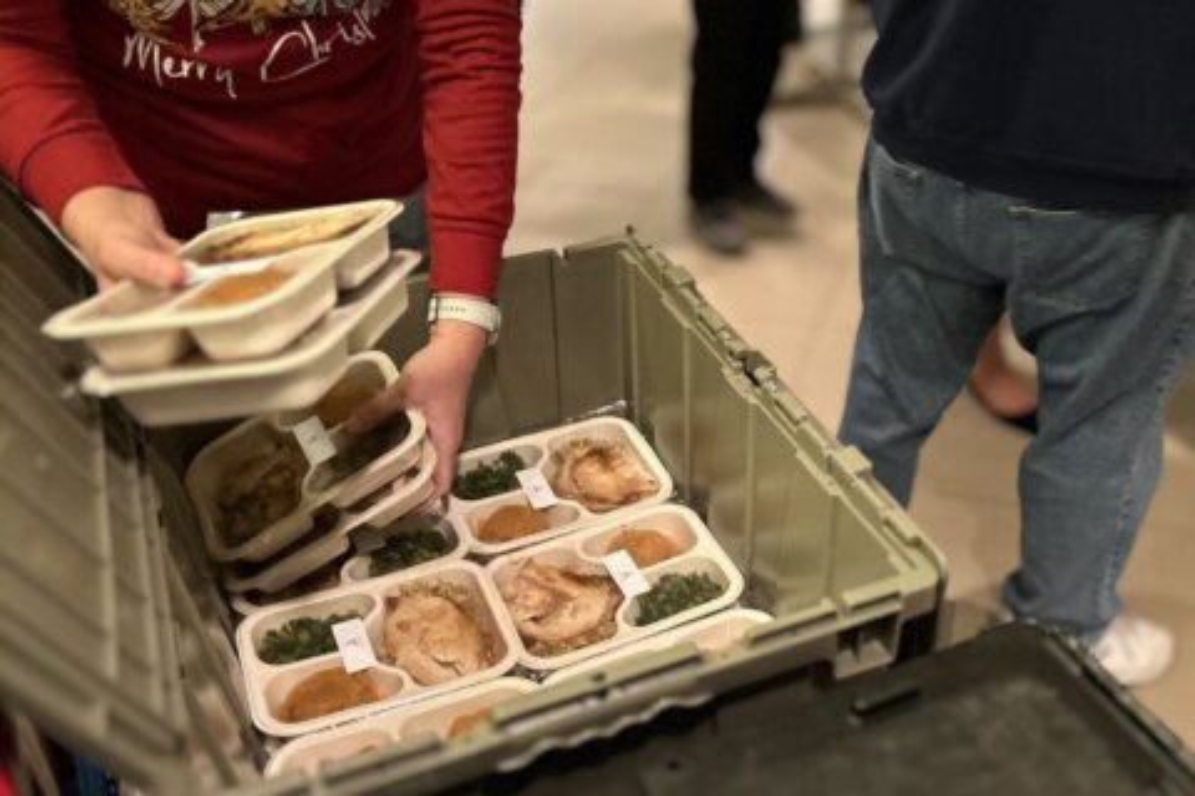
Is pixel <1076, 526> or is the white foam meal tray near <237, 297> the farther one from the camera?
pixel <1076, 526>
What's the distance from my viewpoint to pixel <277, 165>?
approximately 150.0 cm
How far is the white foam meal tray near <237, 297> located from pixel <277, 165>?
approximately 30.2 cm
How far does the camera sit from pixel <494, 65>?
approximately 144.5 cm
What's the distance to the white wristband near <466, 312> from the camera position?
approximately 145.5 cm
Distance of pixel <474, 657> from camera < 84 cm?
nope
